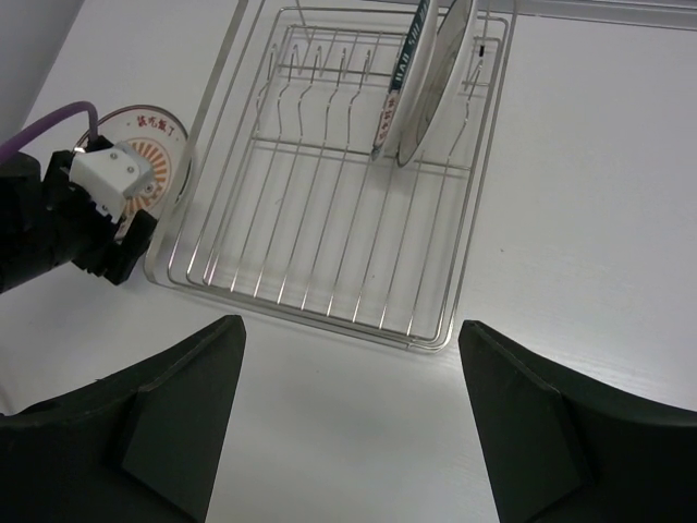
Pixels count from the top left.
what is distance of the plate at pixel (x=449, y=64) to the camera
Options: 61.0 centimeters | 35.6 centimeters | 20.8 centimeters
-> 35.6 centimeters
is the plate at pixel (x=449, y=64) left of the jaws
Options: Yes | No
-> No
